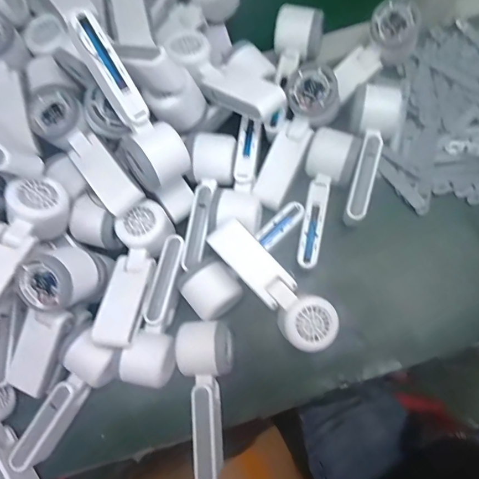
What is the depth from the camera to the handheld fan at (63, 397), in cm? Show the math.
Edge pixels: (110, 348), (11, 468)
Actual span across the line of sight: about 16.9 cm
Span in pixels = sqrt((110 - 11)^2 + (468 - 348)^2) = 156 px
Focal length: about 390 px
Depth = focal length * actual span / span in pixels = 390 * 16.9 / 156 = 42.2 cm
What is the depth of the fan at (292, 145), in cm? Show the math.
Edge pixels: (326, 65), (268, 207)
Actual span across the line of sight: about 18.3 cm
Span in pixels = sqrt((326 - 268)^2 + (207 - 65)^2) = 153 px
Depth = focal length * actual span / span in pixels = 390 * 18.3 / 153 = 46.6 cm
